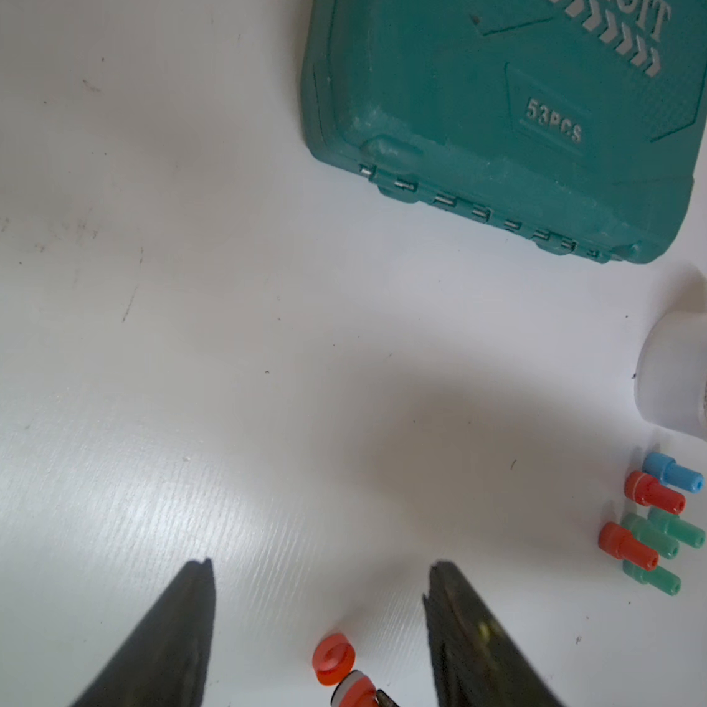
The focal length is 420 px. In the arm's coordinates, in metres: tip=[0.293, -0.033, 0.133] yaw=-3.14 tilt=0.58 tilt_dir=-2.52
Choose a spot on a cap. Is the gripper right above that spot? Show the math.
Cap: pixel (332, 659)
Going straight down, the gripper lands at: (203, 425)
Error right in the picture ≈ 0.072 m
Error up in the picture ≈ -0.151 m
Picture right, in the arm's axes = (cos(yaw), sin(yaw)) = (cos(-3.14), sin(-3.14)) = (-1.000, -0.002)
Picture up, in the arm's axes = (-sin(yaw), cos(yaw)) = (0.002, -1.000)
Move = error right × picture right + error up × picture up = 0.072 × (-1.000, -0.002) + (-0.151) × (0.002, -1.000) = (-0.072, 0.151) m
Goal = tip + move = (0.293, -0.033) + (-0.072, 0.151) = (0.221, 0.118) m
Distance to move = √((-0.072)² + 0.151²) = 0.167 m
Lined up (within 0.02 m)? 0.167 ≥ 0.02, so no
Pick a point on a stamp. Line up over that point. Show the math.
Stamp: pixel (351, 699)
Going straight down, the gripper lands at: (203, 425)
Error right in the picture ≈ 0.066 m
Error up in the picture ≈ -0.145 m
Picture right, in the arm's axes = (cos(yaw), sin(yaw)) = (cos(-3.14), sin(-3.14)) = (-1.000, -0.002)
Picture up, in the arm's axes = (-sin(yaw), cos(yaw)) = (0.002, -1.000)
Move = error right × picture right + error up × picture up = 0.066 × (-1.000, -0.002) + (-0.145) × (0.002, -1.000) = (-0.066, 0.145) m
Goal = tip + move = (0.293, -0.033) + (-0.066, 0.145) = (0.227, 0.112) m
Distance to move = √((-0.066)² + 0.145²) = 0.159 m
Lined up to begin with (within 0.02 m)? 0.159 ≥ 0.02, so no
